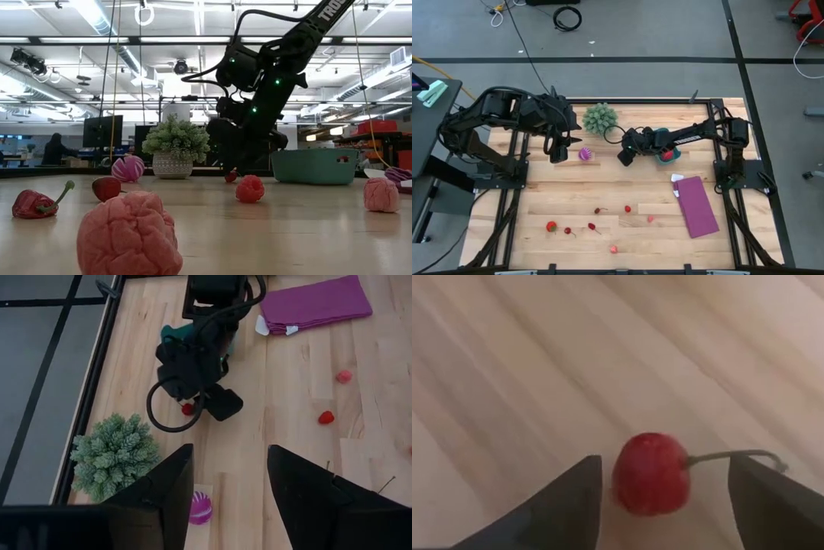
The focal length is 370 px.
Operator: Which way should you move, and how far in each direction, so you point directly at the small red cherry at [650, 472]? I need it in millimeters.
Robot: left: 6, down: 4
Operator: Tell me how far into the scene the small red cherry at [650, 472] sits, measured from the camera. I need it in millimeters. Leave out the unit.
Robot: 113
